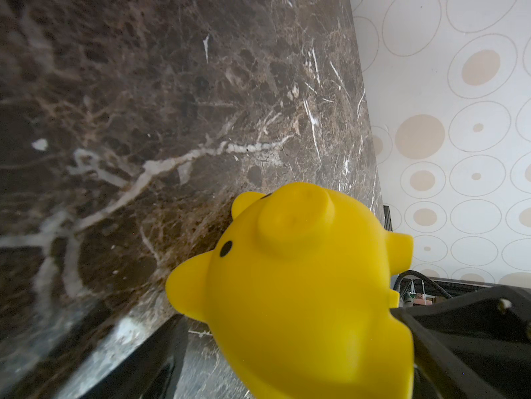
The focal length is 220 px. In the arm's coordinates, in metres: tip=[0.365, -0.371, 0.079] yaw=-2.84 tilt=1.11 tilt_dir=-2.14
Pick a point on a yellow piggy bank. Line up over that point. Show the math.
Yellow piggy bank: at (302, 294)
Going straight down, the gripper lands at: (290, 325)
Error right in the image ≈ -0.014 m (measured parallel to the ground, though from here the point appears right of the landing spot)
Error up in the image ≈ 0.017 m
Image right, in the arm's axes = (cos(yaw), sin(yaw)) = (cos(-2.84), sin(-2.84)) = (-0.955, -0.297)
Image up, in the arm's axes = (-sin(yaw), cos(yaw)) = (0.297, -0.955)
Move = error right × image right + error up × image up = -0.014 × (-0.955, -0.297) + 0.017 × (0.297, -0.955) = (0.018, -0.012) m
New position = tip + move = (0.365, -0.371) + (0.018, -0.012) = (0.383, -0.383) m
Distance to move = √(0.018² + (-0.012)²) = 0.022 m
Lined up before the move (within 0.02 m)? 0.022 ≥ 0.02, so no
